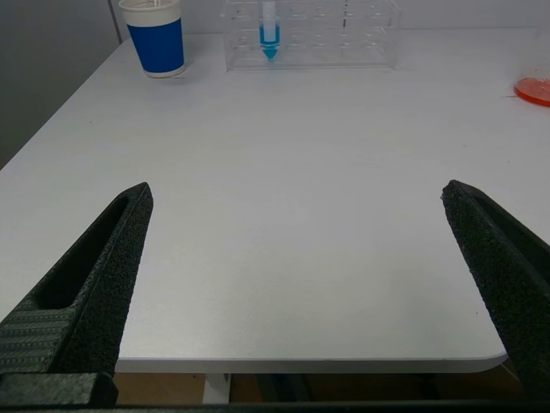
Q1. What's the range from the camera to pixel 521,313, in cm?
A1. 8.1

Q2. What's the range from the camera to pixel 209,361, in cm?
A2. 21.4

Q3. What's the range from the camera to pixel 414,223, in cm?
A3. 28.7

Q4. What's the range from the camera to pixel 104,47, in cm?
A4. 73.7

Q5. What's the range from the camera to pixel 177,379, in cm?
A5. 25.3

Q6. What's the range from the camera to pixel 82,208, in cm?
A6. 31.4

